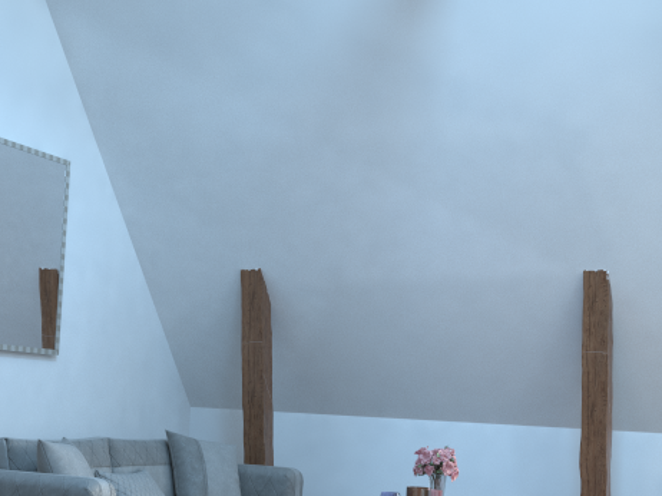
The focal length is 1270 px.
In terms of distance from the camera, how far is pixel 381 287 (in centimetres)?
797

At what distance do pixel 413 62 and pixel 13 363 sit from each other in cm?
284

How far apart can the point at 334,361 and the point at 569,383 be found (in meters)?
1.56

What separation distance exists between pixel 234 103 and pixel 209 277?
1.35m

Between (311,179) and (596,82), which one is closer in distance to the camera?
(596,82)

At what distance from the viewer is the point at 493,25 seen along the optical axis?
22.2 feet

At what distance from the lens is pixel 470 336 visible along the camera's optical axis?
794 cm

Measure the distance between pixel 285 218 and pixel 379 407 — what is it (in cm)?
153

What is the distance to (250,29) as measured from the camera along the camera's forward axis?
7.26 m

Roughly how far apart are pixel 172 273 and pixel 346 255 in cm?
129

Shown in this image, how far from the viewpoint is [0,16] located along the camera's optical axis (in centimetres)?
723

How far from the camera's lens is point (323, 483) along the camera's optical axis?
28.5 ft

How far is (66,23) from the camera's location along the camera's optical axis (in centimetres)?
766

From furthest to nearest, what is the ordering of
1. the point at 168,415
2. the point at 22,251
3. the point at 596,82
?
the point at 168,415, the point at 22,251, the point at 596,82

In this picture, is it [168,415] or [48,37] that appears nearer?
[48,37]

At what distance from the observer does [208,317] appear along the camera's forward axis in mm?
8611

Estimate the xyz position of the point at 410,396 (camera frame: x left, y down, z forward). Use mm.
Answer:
(-527, 984, 8395)

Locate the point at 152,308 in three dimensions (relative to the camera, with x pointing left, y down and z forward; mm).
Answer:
(1227, 419, 8701)

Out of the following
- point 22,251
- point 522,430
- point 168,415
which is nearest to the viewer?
point 22,251

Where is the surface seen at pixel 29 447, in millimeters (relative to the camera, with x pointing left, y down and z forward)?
(1536, 1016, 6372)

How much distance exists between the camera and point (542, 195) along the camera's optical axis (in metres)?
7.22

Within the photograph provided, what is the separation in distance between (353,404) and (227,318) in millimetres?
1039
